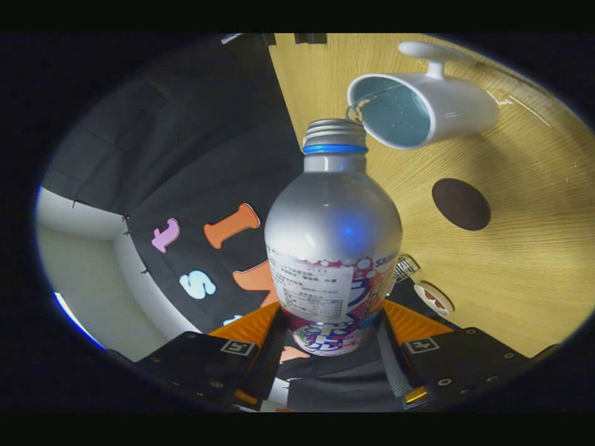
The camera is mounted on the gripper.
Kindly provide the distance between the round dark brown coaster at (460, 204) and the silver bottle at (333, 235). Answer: From the round dark brown coaster at (460, 204) to the silver bottle at (333, 235) it is 184 millimeters.
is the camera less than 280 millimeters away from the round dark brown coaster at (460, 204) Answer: yep
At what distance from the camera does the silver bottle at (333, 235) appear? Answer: The range from the camera to the silver bottle at (333, 235) is 73 millimeters.
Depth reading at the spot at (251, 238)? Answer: The distance between the camera and the spot at (251, 238) comes out to 820 millimeters.
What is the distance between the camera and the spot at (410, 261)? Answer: Along the camera's viewing axis, the spot at (410, 261) is 414 millimeters out.
